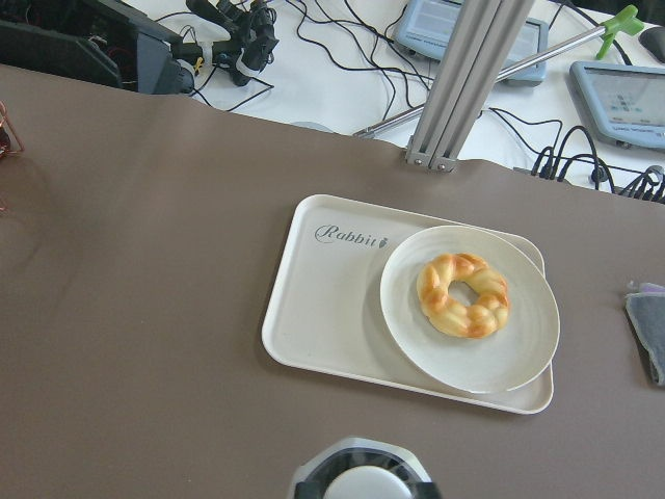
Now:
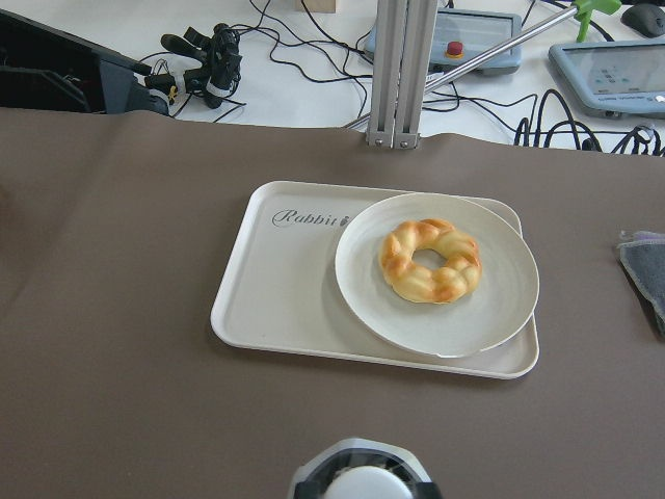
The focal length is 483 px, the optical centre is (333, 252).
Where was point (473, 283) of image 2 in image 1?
[502, 323]
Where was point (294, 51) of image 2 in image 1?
[322, 29]
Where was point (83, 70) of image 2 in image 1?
[116, 37]
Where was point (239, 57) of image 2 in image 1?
[276, 41]
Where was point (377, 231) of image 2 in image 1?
[415, 258]
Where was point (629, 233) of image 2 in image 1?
[636, 283]
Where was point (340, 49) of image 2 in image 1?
[368, 34]
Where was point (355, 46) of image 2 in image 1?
[384, 32]
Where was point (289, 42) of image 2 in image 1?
[316, 17]
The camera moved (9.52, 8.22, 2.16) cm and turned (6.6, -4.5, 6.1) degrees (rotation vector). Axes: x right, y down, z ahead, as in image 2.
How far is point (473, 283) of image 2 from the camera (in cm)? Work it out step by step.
In image 1: (502, 323)
Lens distortion: small
Without the rotation = (502, 323) rotated by (-6.6, 4.5, -6.1) degrees = (560, 363)
Shift in x = 560 - 473 = 87 px
Pixels from centre = 560 - 333 = 227 px
Depth = (focal length · move right - pixels from centre · move ahead) / shift = (483 · 9.52 - 227 · 2.16) / 87 = (4598.16 - 490.32) / 87 = 4107.84 / 87 = 47.2 cm
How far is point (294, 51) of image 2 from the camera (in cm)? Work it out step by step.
In image 1: (322, 29)
Lens distortion: small
Without the rotation = (322, 29) rotated by (-6.6, 4.5, -6.1) degrees = (340, 94)
Shift in x = 340 - 294 = 46 px
Pixels from centre = 340 - 333 = 7 px
Depth = (focal length · move right - pixels from centre · move ahead) / shift = (483 · 9.52 - 7 · 2.16) / 46 = (4598.16 - 15.12) / 46 = 4583.04 / 46 = 99.6 cm
